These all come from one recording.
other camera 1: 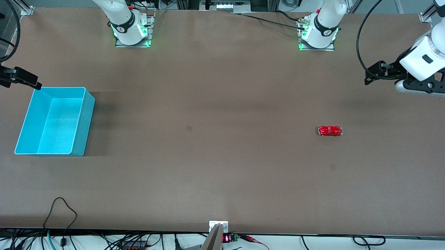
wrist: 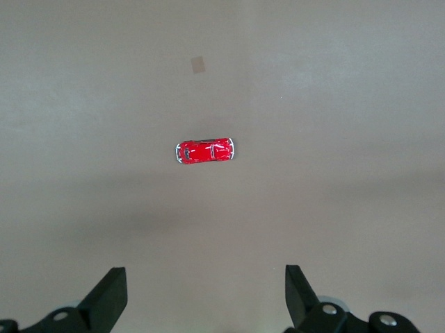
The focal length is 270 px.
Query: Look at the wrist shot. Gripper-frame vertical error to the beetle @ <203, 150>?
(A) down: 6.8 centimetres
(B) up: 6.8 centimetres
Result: B
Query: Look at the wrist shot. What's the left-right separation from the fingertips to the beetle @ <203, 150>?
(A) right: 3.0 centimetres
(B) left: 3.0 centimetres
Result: B
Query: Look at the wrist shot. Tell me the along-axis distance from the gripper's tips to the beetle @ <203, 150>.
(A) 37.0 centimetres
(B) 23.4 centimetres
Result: A
